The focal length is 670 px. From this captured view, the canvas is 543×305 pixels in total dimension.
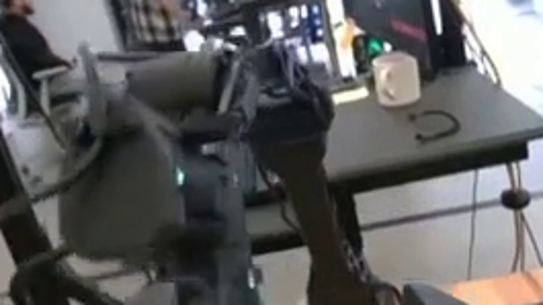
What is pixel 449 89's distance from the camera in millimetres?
1434

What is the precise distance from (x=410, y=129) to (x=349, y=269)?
51.7cm

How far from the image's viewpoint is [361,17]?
1393 millimetres

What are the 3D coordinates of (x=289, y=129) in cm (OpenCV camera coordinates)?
(1.6, -2.0, 63.7)

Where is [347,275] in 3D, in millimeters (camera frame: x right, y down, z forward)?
(88, 145, 787)

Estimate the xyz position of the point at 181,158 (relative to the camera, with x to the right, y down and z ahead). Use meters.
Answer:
(-0.044, 0.003, 0.324)

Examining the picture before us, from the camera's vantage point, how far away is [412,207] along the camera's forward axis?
124.53 inches

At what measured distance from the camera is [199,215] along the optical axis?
33.4 centimetres

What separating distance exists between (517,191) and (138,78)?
4.381 ft

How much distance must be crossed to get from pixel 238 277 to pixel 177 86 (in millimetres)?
115

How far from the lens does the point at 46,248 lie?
0.78 metres

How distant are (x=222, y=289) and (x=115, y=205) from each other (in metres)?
0.07

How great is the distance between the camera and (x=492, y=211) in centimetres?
295.0

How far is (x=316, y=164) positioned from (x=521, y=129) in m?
0.60

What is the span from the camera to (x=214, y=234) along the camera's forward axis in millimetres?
349

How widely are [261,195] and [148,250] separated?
95.7 cm

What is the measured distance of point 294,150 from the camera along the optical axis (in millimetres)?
654

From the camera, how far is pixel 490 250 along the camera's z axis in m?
2.66
